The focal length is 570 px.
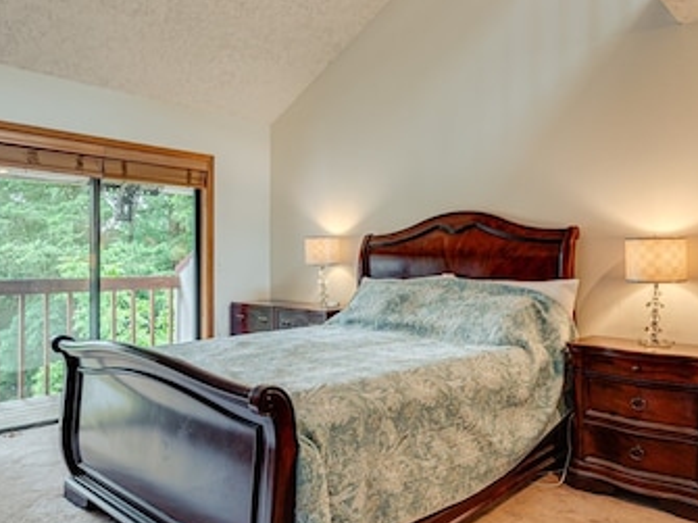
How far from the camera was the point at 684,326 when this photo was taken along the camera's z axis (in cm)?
310

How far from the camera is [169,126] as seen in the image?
4818mm

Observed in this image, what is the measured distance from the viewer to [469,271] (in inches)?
152

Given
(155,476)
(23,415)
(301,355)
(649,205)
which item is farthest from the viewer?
(23,415)

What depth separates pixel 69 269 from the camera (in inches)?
174

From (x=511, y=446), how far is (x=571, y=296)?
3.54 ft

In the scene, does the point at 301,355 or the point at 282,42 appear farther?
the point at 282,42

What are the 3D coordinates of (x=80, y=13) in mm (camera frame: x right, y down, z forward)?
(-1745, -1613, 3745)

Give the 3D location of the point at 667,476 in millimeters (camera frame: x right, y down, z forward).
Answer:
(1516, 1019, 2689)

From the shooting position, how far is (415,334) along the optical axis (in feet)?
10.9

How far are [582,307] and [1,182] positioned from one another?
3975 mm

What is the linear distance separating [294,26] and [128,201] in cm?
194

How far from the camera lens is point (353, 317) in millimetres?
3774

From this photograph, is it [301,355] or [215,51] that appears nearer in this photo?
[301,355]

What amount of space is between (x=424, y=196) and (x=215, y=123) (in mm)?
2082

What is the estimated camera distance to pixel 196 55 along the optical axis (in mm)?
4412

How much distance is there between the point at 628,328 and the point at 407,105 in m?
2.29

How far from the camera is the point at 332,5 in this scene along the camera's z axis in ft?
14.6

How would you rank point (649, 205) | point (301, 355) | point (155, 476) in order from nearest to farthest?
point (155, 476) → point (301, 355) → point (649, 205)

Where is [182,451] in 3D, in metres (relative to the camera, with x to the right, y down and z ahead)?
(-0.62, 0.70, 2.14)

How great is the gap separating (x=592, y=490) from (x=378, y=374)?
1.52 m

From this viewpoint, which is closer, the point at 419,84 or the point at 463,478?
the point at 463,478

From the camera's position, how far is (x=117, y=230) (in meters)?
4.63
